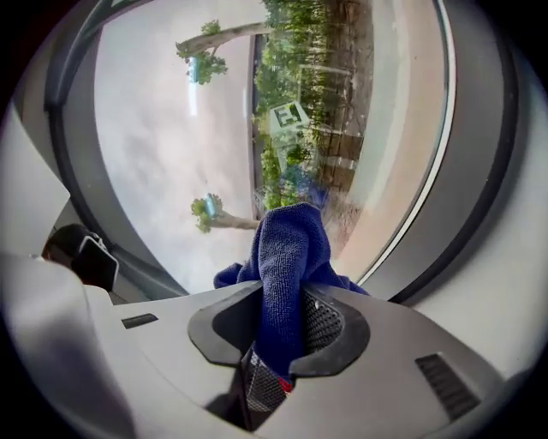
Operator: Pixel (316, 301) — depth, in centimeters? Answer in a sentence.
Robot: From the viewpoint of this photo, pixel (316, 301) is 7.2 centimetres away.
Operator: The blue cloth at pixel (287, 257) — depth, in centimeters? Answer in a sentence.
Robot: From the viewpoint of this photo, the blue cloth at pixel (287, 257) is 9.1 centimetres away.
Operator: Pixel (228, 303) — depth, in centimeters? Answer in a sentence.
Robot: From the viewpoint of this photo, pixel (228, 303) is 6.3 centimetres away.
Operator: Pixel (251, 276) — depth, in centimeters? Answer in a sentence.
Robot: From the viewpoint of this photo, pixel (251, 276) is 10.2 centimetres away.
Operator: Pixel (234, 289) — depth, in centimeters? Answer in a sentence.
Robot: From the viewpoint of this photo, pixel (234, 289) is 8.2 centimetres away.
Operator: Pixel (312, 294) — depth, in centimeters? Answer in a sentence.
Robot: From the viewpoint of this photo, pixel (312, 294) is 7.6 centimetres away.
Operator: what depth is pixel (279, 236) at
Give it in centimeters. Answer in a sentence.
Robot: The range from the camera to pixel (279, 236) is 10.0 centimetres.
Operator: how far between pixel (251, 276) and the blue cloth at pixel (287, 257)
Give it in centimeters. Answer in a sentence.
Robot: The 3D distance between pixel (251, 276) and the blue cloth at pixel (287, 257) comes to 3.7 centimetres.
